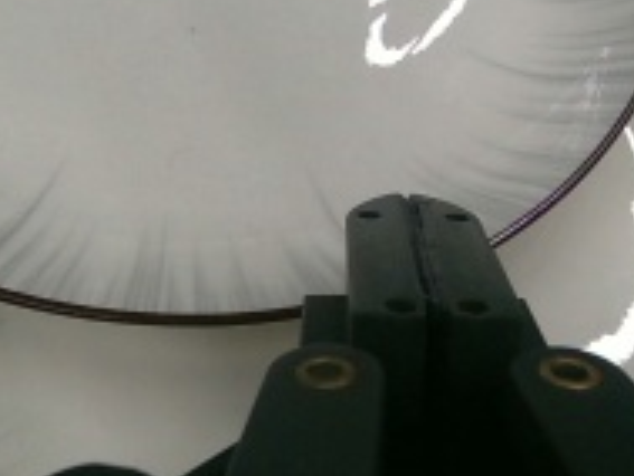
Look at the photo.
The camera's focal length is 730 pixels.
Question: camera to point (x=38, y=186) distance pls
Answer: 13.4 cm

Question: Give me the range from the camera to point (x=612, y=393).
Answer: 6.6 cm

Question: Point (x=612, y=393) and point (x=35, y=400): distance?
Answer: 8.9 cm

Question: Identify whichever of point (x=28, y=279) and point (x=488, y=313) lies farther from the camera.
Answer: point (x=28, y=279)

Question: What's the camera depth reading for point (x=162, y=343)?
Answer: 12.7 cm

